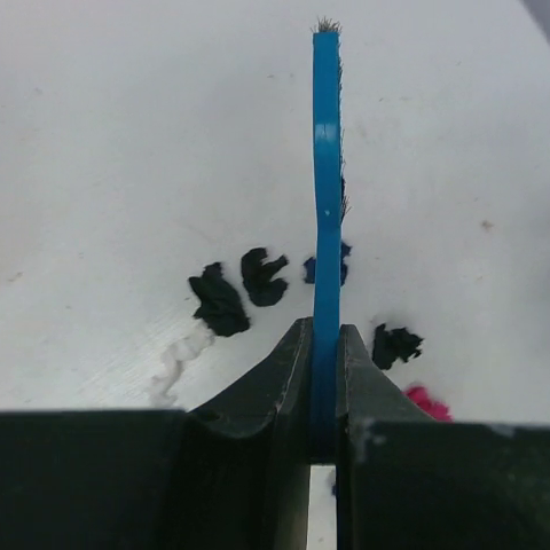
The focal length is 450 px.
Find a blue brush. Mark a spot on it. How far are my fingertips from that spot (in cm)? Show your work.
Where the fingertips would meet: pixel (327, 332), depth: about 14.9 cm
Blue brush: pixel (325, 172), depth: about 14.1 cm
Ahead = object depth - fingertip depth = 14.1 - 14.9 = -0.8 cm
Right of the fingertips: about 0.0 cm
Down from the fingertips: about -5.1 cm
Distance = sqrt(ahead^2 + right^2 + down^2) = sqrt((-0.8)^2 + 0.0^2 + (-5.1)^2) = 5.2 cm
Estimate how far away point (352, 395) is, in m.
0.09
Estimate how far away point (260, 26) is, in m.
0.39
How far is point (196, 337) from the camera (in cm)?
34.7
